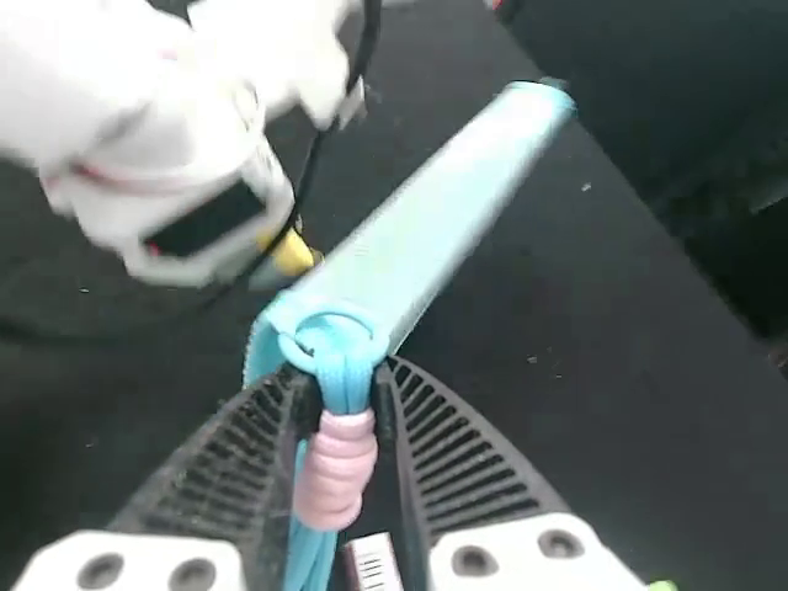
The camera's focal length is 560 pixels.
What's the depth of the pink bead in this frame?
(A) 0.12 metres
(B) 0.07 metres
A
